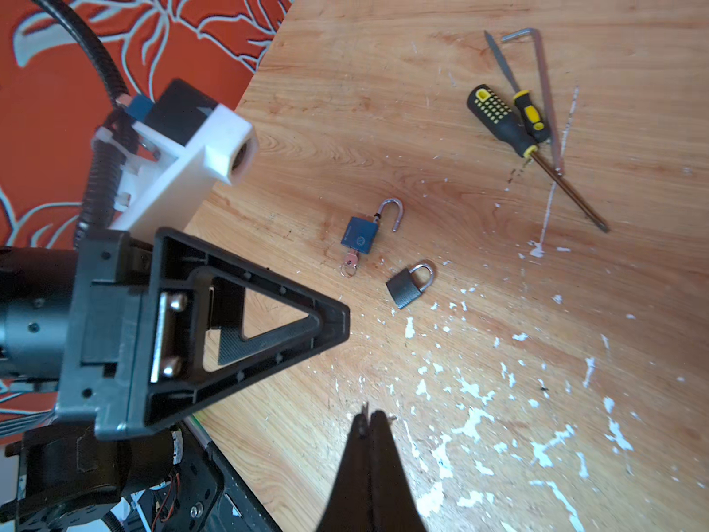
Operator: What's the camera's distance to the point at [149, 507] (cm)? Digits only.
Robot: 39.5
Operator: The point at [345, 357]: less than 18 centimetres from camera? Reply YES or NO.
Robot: NO
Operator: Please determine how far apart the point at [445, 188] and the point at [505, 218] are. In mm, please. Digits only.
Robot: 73
